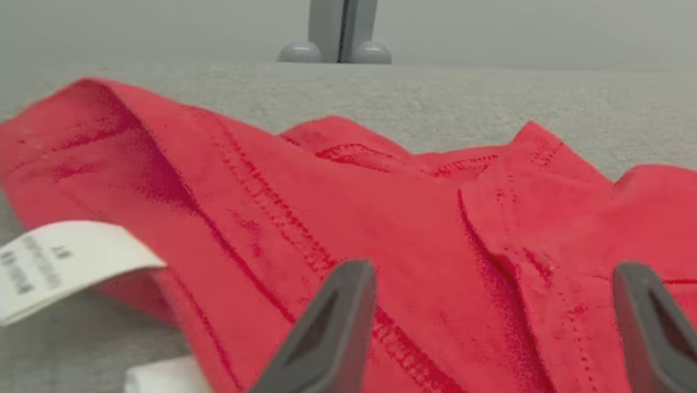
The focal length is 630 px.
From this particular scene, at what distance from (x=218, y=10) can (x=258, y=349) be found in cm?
48.2

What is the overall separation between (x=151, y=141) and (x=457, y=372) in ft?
0.35

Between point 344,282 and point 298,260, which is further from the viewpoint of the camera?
point 298,260

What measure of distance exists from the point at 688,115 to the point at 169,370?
28.7 centimetres

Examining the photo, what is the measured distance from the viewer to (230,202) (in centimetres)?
17.6

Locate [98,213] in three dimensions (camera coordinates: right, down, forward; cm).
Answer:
(-6.1, 0.5, 17.7)

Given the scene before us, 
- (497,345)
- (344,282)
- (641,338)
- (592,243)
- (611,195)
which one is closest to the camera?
(641,338)

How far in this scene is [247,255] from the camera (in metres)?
0.17

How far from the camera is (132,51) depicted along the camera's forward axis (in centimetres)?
58.4

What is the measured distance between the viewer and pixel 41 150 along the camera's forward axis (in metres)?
0.19

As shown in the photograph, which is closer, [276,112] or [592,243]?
[592,243]

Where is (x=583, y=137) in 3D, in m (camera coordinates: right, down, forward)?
(0.107, -0.028, 0.275)

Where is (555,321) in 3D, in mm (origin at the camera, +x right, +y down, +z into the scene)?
(52, 32, 151)

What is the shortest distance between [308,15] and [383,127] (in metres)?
0.36

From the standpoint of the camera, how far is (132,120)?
0.638ft

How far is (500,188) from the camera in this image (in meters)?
0.20

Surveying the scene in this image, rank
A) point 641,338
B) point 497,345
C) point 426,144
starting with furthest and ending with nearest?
1. point 426,144
2. point 497,345
3. point 641,338

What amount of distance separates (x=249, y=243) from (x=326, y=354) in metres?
0.09

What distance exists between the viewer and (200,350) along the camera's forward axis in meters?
0.14

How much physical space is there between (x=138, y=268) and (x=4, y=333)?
0.134 ft

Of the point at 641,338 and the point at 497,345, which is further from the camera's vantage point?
the point at 497,345

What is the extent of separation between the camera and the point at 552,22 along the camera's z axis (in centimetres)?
66.3

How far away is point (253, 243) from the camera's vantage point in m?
0.17
